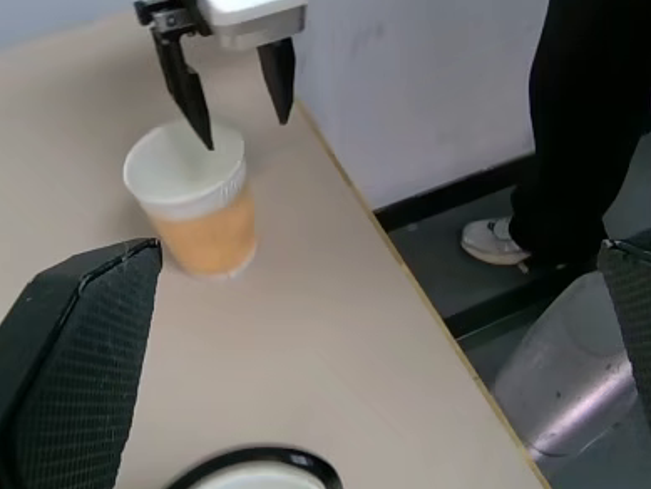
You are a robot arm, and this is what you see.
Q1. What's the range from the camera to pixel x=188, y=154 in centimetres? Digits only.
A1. 37.9

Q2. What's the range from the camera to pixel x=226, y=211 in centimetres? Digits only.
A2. 37.3

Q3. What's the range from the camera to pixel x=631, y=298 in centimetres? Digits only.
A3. 9.7

